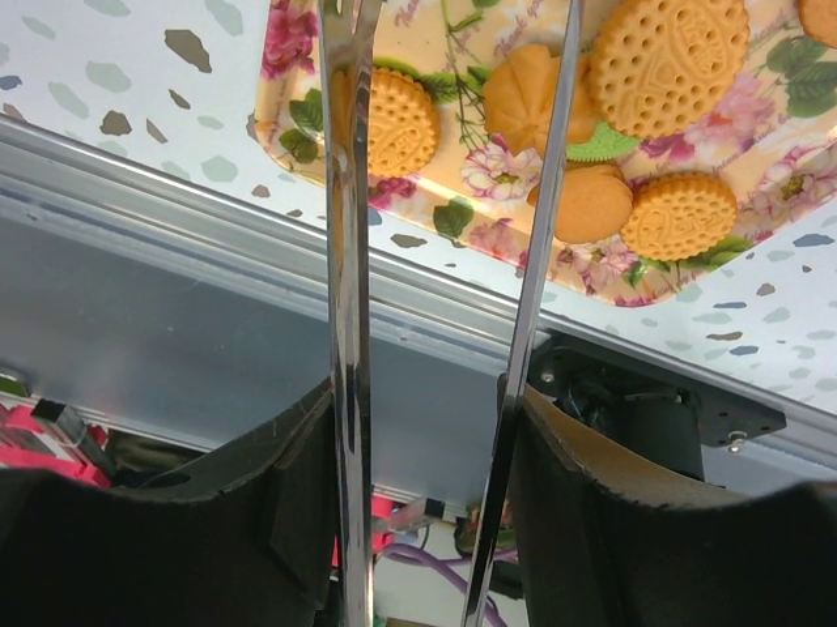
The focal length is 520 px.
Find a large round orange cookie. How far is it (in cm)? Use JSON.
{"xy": [402, 114], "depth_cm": 19.6}
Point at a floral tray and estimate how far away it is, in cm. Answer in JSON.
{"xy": [768, 137], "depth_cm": 19.3}
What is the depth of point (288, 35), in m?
0.180
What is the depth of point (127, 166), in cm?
26.5
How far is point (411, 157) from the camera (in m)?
0.213
